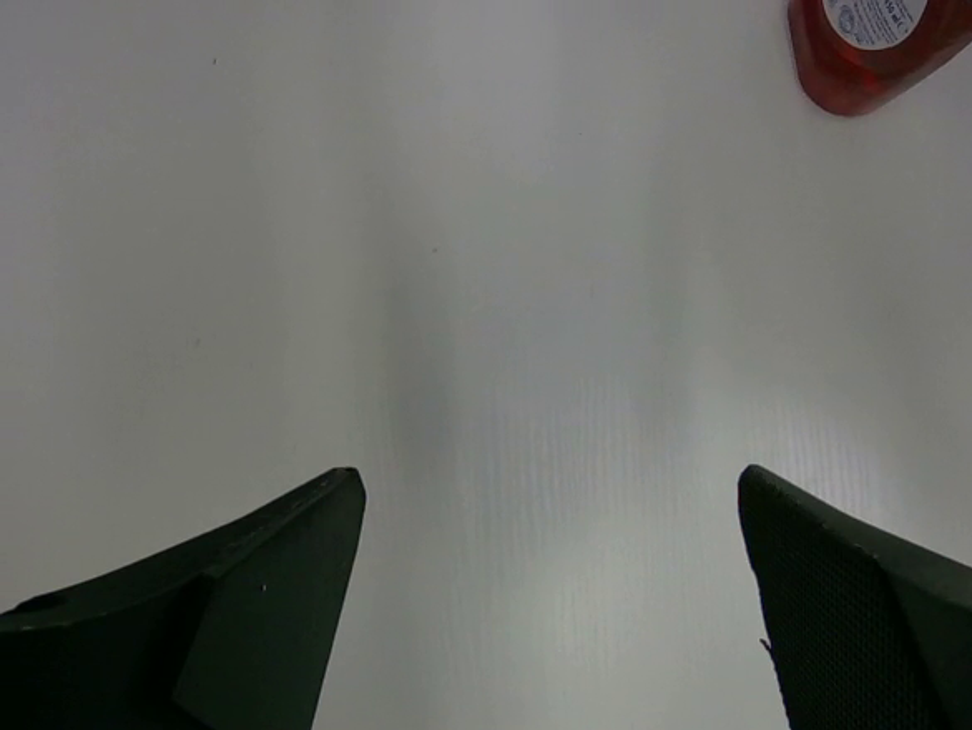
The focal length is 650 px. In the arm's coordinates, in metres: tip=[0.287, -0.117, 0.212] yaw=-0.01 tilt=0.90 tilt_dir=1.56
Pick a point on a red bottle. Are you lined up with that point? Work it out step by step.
Red bottle: pixel (861, 50)
Where the gripper would land if it went straight down: (549, 448)
Error right in the picture: about 0.138 m
Error up in the picture: about 0.174 m
Picture right, in the arm's axes = (cos(yaw), sin(yaw)) = (cos(-0.01), sin(-0.01)) = (1.000, -0.010)
Picture up, in the arm's axes = (-sin(yaw), cos(yaw)) = (0.010, 1.000)
Move = error right * picture right + error up * picture up = 0.138 * (1.000, -0.010) + 0.174 * (0.010, 1.000) = (0.140, 0.173) m
New position = tip + move = (0.287, -0.117) + (0.140, 0.173) = (0.427, 0.056) m
Length of the move = sqrt(0.140^2 + 0.173^2) = 0.223 m
Lined up (within 0.02 m)? 0.223 >= 0.02, so no
